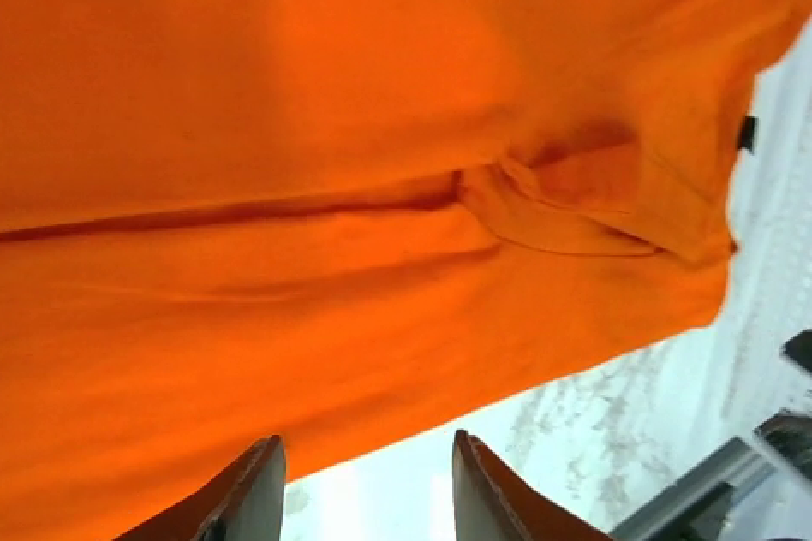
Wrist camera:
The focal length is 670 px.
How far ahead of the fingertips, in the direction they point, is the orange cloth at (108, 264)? 0.054 m.
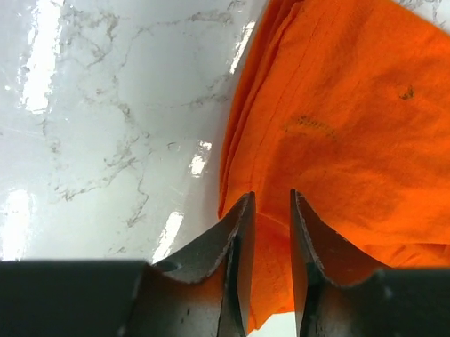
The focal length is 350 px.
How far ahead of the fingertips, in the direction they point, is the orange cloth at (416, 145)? 0.033 m.
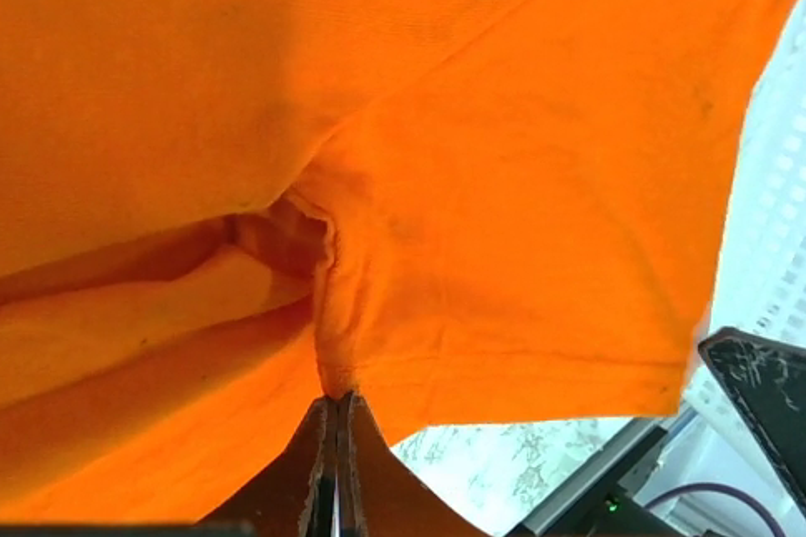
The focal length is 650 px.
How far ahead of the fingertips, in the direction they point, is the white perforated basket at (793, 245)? 0.180 m.
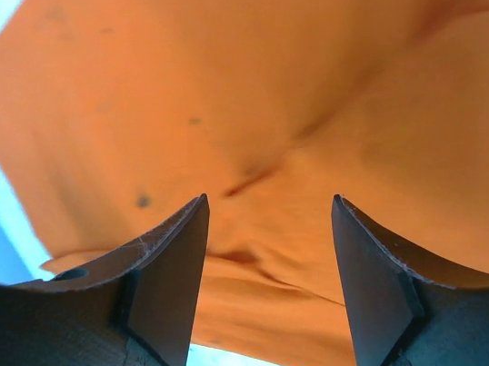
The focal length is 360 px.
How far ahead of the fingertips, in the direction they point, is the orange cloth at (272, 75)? 0.067 m.
